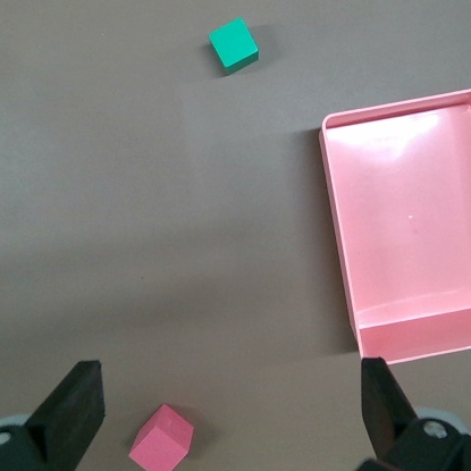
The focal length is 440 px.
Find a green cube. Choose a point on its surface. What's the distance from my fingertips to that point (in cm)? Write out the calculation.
Where the fingertips would meet: pixel (232, 364), depth ≈ 16.4 cm
Green cube: pixel (232, 41), depth ≈ 56.3 cm
Ahead = object depth − fingertip depth = 56.3 − 16.4 = 39.9 cm
Right of the fingertips ≈ -2.7 cm
Down from the fingertips ≈ -27.0 cm
Total distance = √(ahead² + right² + down²) = √(39.9² + (-2.7)² + (-27.0)²) = 48.3 cm
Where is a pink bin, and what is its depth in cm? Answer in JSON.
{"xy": [429, 183], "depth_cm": 62.6}
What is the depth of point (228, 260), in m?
0.638
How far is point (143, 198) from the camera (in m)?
0.628
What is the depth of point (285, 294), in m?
0.644
